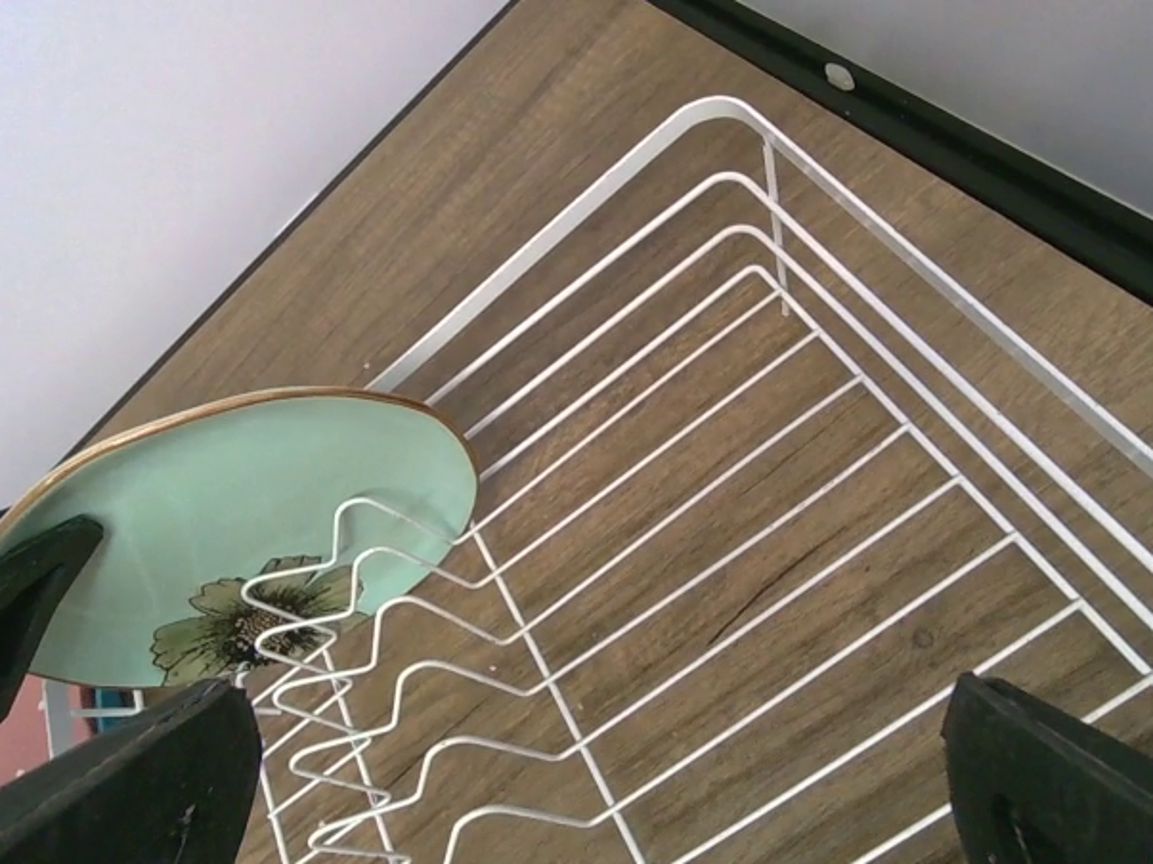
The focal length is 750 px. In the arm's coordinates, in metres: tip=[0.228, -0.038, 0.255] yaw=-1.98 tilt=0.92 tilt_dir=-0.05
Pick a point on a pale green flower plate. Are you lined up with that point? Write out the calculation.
Pale green flower plate: pixel (211, 496)
Going straight down, the gripper lands at: (851, 759)
Error right in the picture ≈ -0.207 m
Error up in the picture ≈ 0.093 m
Picture right, in the arm's axes = (cos(yaw), sin(yaw)) = (cos(-1.98), sin(-1.98)) = (-0.398, -0.917)
Picture up, in the arm's axes = (-sin(yaw), cos(yaw)) = (0.917, -0.398)
Move = error right × picture right + error up × picture up = -0.207 × (-0.398, -0.917) + 0.093 × (0.917, -0.398) = (0.168, 0.153) m
New position = tip + move = (0.228, -0.038) + (0.168, 0.153) = (0.396, 0.115) m
Distance to move = √(0.168² + 0.153²) = 0.227 m
Lined up (within 0.02 m)? 0.227 ≥ 0.02, so no
